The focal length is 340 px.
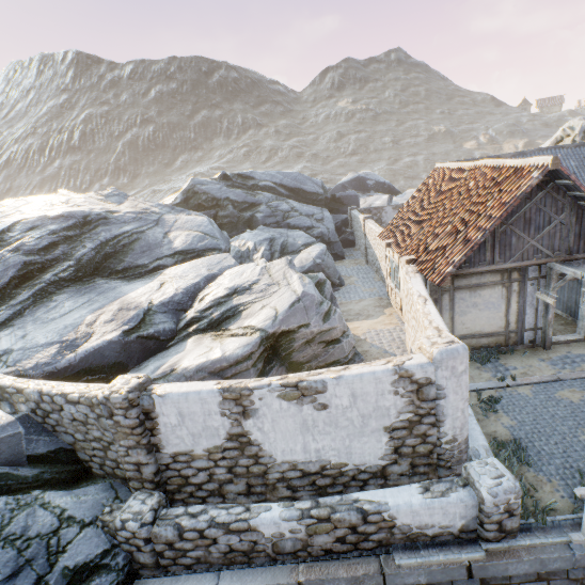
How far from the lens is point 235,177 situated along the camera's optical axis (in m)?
27.9

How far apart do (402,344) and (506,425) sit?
4.62m

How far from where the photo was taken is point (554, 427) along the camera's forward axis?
8118 millimetres

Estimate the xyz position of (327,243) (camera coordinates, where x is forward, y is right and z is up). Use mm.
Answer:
(24825, 2561, 3615)

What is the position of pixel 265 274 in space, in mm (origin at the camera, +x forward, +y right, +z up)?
(12527, -986, 676)

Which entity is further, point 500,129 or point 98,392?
point 500,129

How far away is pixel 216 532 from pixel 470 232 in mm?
9584

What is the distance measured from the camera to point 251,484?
7.05 m

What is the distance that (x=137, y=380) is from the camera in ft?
21.7

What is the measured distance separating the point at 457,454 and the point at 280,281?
7.22 m

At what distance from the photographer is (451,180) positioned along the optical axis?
13239 mm

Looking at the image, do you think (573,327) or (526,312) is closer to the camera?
(526,312)

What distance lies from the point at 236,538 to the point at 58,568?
2.81 meters

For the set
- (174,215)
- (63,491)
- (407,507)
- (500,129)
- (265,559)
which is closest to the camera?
(407,507)

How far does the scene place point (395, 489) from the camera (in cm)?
628

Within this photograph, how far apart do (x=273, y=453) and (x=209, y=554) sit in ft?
6.43

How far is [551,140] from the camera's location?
24.7m

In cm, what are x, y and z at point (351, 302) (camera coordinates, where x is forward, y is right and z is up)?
(1713, 299, -47)

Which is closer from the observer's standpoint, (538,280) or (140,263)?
(538,280)

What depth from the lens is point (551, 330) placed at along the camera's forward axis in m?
10.7

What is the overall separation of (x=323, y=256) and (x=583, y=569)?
49.3 feet

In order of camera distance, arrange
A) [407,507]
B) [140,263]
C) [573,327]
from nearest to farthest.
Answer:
[407,507]
[573,327]
[140,263]

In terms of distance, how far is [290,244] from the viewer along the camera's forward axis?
20.5 m
